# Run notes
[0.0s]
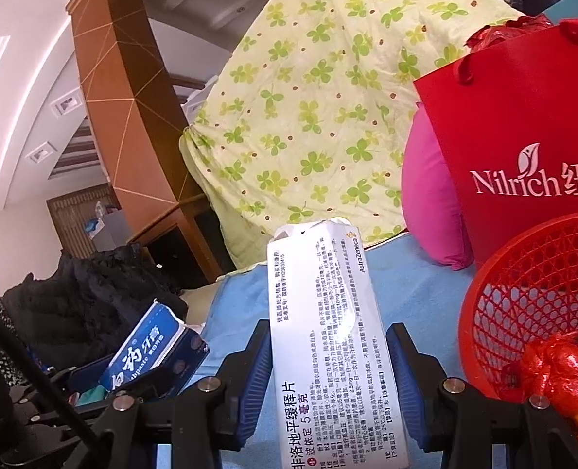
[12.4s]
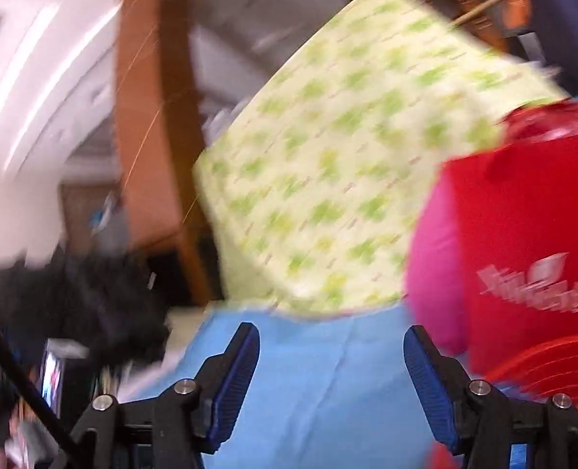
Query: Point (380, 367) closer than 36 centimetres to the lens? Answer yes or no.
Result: no
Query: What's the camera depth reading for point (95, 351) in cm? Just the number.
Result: 70.7
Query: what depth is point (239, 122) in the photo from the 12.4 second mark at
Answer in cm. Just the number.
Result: 136.1
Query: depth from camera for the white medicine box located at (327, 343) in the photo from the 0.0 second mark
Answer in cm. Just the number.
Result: 9.6
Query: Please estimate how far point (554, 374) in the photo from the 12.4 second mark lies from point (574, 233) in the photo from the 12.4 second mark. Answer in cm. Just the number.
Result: 13.2
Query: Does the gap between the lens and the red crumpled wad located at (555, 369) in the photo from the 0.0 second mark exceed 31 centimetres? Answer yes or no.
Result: no
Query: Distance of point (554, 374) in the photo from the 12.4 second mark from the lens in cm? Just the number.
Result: 16.7
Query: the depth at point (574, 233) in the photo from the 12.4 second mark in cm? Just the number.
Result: 17.2
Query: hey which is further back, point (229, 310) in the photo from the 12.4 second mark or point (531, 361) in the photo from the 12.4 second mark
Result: point (229, 310) in the photo from the 12.4 second mark
